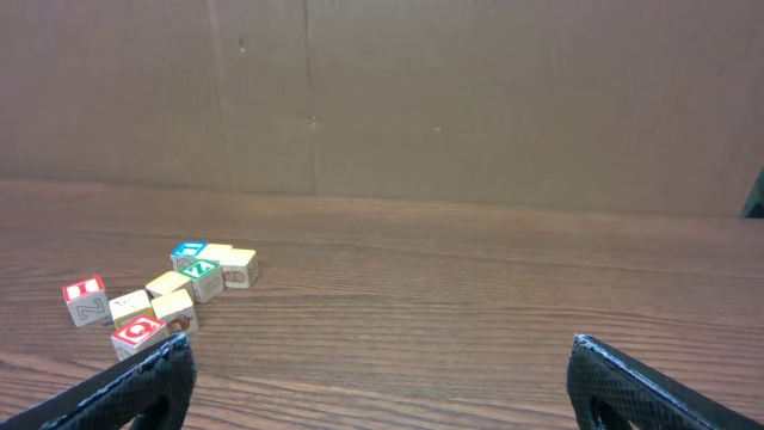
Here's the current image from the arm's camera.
Query: How far apart sideways are the gripper tips and the pale wooden block at <86, 298>, and in what direction? (Unit: inches) Reply in plain English.
Result: The off-center distance of the pale wooden block at <86, 298> from the gripper centerline is 10.8 inches left.
Query: Where along the depth axis is the pale wooden block at <86, 298>, counting from the camera? (Unit: inches) Reply in plain English.
Result: The estimated depth of the pale wooden block at <86, 298> from the camera is 14.0 inches.
